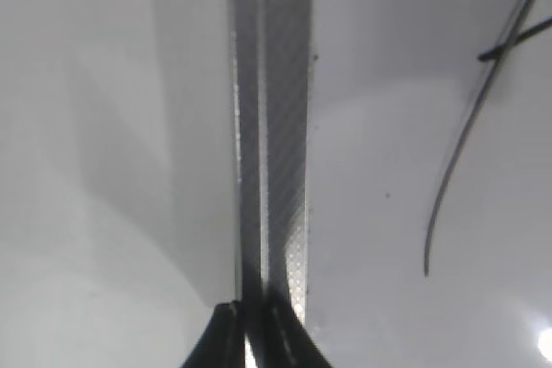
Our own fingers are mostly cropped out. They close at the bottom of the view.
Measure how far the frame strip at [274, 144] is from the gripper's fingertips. about 5.6 cm
